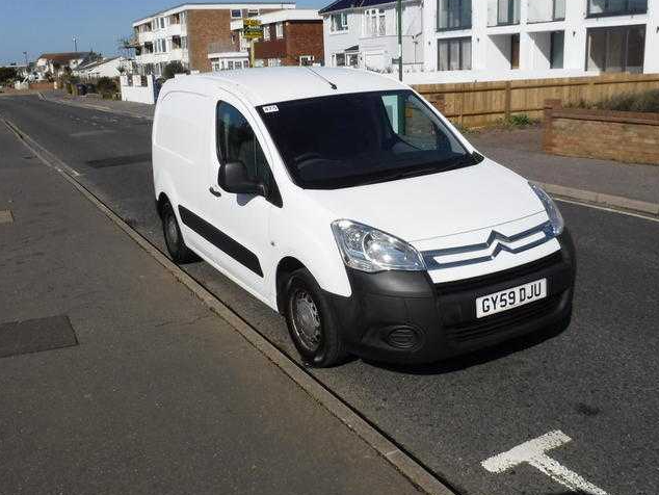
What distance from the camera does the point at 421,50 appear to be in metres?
51.4

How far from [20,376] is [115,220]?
549cm

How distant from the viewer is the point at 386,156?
5.52 metres

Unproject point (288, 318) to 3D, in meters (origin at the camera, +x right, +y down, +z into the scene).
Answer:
(-0.29, 0.50, 5.13)

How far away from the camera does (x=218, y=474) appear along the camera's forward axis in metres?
3.74

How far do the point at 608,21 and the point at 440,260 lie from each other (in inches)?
1342

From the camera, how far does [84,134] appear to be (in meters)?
27.0

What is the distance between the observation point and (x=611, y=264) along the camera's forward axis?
723 cm

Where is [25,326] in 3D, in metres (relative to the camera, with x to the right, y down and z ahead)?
(-2.52, 0.65, 6.06)

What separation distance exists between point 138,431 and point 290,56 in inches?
2505

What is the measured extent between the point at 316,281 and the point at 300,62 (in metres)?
58.4

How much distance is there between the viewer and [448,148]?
19.1ft

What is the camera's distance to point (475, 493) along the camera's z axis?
3.56 meters

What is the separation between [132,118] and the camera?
3650cm

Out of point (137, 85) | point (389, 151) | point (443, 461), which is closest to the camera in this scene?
point (443, 461)

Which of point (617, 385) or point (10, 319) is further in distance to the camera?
point (10, 319)

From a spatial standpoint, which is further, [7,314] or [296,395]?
[7,314]

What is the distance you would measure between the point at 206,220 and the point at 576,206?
19.5 feet

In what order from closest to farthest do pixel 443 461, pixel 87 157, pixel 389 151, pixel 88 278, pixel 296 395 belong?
pixel 443 461 → pixel 296 395 → pixel 389 151 → pixel 88 278 → pixel 87 157

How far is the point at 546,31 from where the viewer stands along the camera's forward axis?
3957 cm

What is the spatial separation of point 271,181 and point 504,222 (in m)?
1.63

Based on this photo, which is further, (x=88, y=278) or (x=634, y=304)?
(x=88, y=278)

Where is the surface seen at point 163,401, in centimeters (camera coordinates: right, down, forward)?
(-104, 97, 460)
